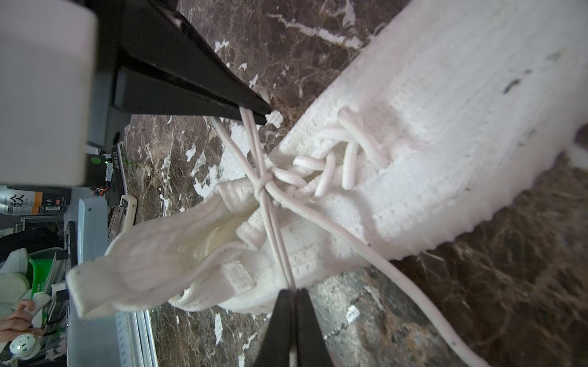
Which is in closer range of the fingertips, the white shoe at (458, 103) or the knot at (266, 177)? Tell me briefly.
Nearer: the knot

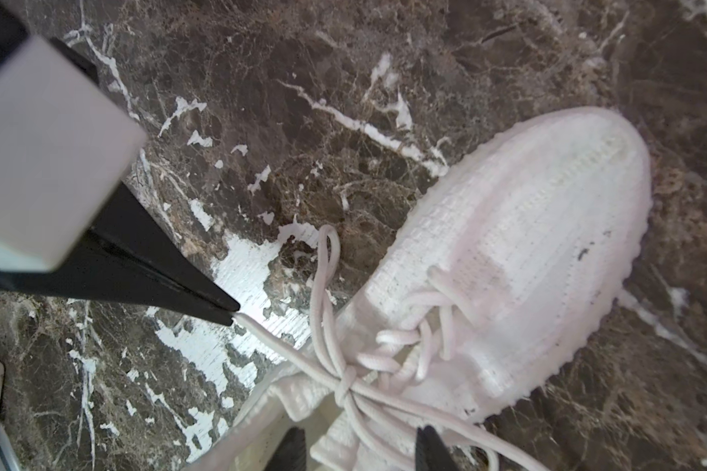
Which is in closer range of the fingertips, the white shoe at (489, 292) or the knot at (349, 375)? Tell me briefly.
Nearer: the knot

